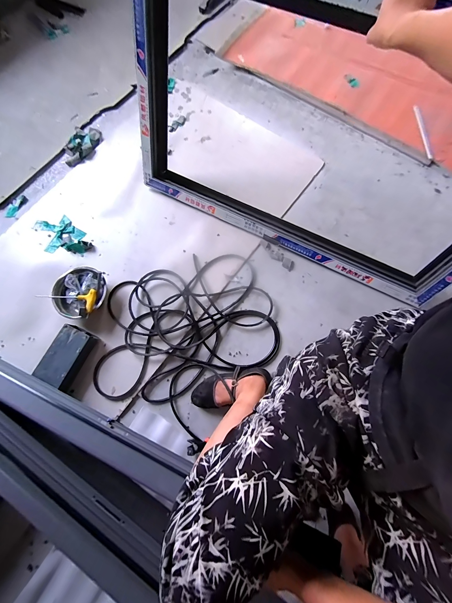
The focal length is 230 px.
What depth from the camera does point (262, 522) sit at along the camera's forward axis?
29.3 cm

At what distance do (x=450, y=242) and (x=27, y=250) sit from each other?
5.179 feet

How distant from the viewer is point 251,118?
1.027 metres

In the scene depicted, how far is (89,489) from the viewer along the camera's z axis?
515mm

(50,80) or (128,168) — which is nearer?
(128,168)

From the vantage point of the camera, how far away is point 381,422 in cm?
29.9

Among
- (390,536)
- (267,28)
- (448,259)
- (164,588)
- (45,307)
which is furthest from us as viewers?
(267,28)

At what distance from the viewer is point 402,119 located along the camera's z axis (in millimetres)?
1023

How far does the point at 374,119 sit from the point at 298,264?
34.05 inches

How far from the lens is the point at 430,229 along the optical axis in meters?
0.865

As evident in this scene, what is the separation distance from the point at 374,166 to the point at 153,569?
55.97 inches

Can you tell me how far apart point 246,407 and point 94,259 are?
752 mm

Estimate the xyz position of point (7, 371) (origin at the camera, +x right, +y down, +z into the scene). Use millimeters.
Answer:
(-565, 181, 595)

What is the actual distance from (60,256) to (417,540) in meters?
1.168

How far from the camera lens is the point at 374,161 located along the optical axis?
96.5 centimetres

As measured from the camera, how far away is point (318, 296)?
81.4 centimetres

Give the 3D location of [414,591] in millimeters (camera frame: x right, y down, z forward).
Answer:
(252, 387, 307)

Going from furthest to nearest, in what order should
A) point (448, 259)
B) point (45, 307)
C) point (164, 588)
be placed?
point (45, 307) → point (448, 259) → point (164, 588)

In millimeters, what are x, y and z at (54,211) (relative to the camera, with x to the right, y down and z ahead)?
(-681, -357, 913)

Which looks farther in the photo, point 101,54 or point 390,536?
point 101,54

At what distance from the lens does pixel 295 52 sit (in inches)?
45.53

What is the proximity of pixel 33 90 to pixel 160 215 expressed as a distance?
96.8 centimetres

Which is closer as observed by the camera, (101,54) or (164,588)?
(164,588)
